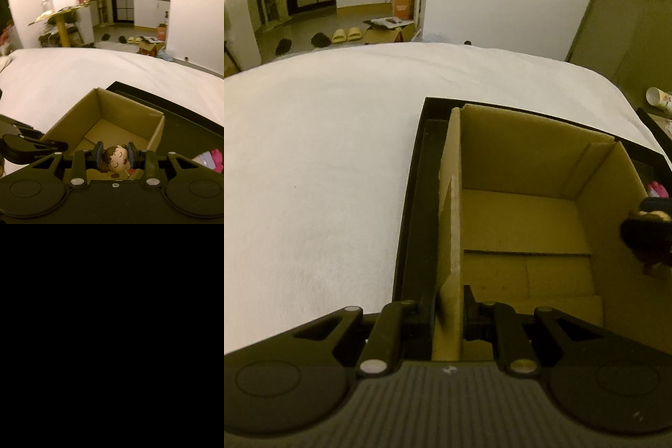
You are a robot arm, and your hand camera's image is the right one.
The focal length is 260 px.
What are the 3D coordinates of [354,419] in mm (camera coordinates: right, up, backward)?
(-18, -38, -37)

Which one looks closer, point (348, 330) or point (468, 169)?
point (348, 330)

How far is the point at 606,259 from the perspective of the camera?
202 mm

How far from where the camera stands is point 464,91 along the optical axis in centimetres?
36.7

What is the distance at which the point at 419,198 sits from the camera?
25.4 cm

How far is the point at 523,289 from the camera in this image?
0.206 meters

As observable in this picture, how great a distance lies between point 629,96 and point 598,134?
24.48 inches

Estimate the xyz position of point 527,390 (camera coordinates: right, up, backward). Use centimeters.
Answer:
(1.8, -3.7, -4.7)

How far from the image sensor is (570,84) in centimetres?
43.5

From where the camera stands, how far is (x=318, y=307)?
0.632 ft

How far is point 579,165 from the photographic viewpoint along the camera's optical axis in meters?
0.220

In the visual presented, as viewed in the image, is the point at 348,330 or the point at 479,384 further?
the point at 348,330

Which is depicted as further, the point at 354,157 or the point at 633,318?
the point at 354,157

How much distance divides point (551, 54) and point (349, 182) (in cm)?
166.7

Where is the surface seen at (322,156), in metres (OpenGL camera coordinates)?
(-0.149, 0.080, -0.272)

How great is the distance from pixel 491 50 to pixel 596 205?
0.443 m

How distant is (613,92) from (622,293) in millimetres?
515

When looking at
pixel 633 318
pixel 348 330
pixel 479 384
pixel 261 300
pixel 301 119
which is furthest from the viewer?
pixel 301 119

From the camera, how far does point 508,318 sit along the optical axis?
8.6 cm

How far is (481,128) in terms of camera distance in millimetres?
199

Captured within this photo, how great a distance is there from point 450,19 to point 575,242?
1.434 metres

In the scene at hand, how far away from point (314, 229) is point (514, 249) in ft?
0.623

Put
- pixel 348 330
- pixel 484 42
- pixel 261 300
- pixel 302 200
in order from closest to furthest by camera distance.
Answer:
pixel 348 330 → pixel 261 300 → pixel 302 200 → pixel 484 42
